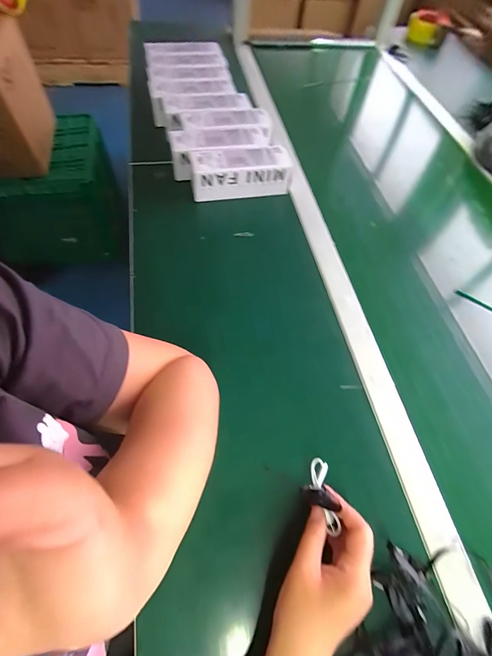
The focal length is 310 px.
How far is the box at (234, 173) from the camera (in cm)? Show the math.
Opposite edges: (190, 177), (291, 167)
Actual size ≈ 18.6 cm
Size in pixels = √((291 - 190)² + (177 - 167)²) = 101 px
Depth = focal length × actual size / size in pixels = 310 × 18.6 / 101 = 57.1 cm
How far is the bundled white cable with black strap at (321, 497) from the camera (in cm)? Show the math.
Opposite edges: (313, 458), (337, 537)
Actual size ≈ 8.5 cm
Size in pixels = √((337 - 313)² + (537 - 458)²) = 83 px
Depth = focal length × actual size / size in pixels = 310 × 8.5 / 83 = 31.7 cm
